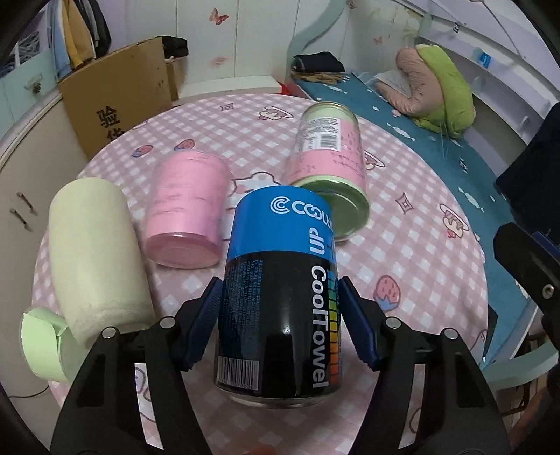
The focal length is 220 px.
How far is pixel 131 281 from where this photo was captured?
95 millimetres

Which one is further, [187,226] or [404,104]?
[404,104]

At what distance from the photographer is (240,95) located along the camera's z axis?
1.117 ft

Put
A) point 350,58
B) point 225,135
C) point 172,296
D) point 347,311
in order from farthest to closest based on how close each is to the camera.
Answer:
1. point 350,58
2. point 225,135
3. point 172,296
4. point 347,311

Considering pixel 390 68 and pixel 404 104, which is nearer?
pixel 404 104

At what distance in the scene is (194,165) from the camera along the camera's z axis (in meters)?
0.134

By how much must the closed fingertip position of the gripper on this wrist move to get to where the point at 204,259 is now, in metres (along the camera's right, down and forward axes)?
(-0.051, -0.011, 0.009)

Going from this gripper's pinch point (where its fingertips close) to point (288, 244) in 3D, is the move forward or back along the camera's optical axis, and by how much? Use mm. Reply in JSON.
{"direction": "back", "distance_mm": 34}

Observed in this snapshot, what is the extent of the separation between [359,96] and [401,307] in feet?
4.487

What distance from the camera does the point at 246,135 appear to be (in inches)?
10.21

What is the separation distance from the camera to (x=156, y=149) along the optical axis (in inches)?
9.36

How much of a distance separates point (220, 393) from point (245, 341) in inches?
2.86

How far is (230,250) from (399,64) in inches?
65.77

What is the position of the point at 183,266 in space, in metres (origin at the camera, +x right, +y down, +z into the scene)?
(-0.072, 0.031, 0.147)

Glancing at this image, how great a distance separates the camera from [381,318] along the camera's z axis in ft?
0.247

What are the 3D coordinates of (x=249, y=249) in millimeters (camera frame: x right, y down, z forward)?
(-14, 11, 99)

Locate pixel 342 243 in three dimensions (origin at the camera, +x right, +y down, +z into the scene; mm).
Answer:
(53, 15, 177)

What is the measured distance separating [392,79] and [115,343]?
1671mm

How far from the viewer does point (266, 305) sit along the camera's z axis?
0.083 m

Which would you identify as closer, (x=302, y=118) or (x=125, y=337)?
(x=125, y=337)

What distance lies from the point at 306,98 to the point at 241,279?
1268mm

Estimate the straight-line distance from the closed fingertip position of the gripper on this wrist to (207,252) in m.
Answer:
0.050

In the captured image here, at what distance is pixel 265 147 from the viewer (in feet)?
0.805

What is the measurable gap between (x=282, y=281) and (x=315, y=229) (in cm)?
3.2

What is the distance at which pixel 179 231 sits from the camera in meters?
0.114

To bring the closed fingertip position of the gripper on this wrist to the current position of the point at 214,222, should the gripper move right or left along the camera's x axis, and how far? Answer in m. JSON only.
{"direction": "left", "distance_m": 0.040}

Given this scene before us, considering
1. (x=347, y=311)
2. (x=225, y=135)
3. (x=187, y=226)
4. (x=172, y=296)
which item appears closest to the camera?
(x=347, y=311)
